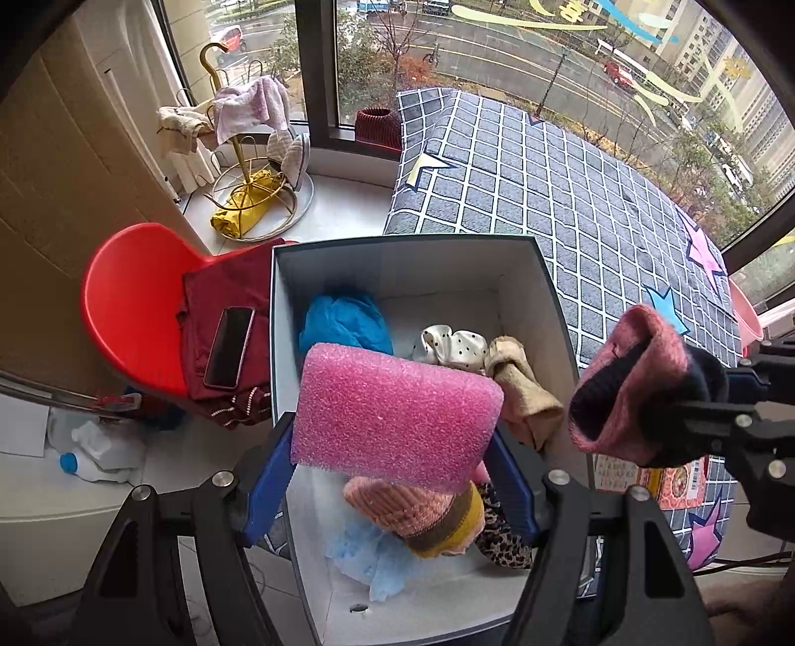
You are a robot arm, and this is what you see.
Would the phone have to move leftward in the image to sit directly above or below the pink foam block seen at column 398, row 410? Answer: no
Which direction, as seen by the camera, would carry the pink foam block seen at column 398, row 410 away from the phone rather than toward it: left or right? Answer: right
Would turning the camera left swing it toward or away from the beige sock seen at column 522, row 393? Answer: away from
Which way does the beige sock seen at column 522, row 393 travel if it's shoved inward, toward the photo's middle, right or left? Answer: left
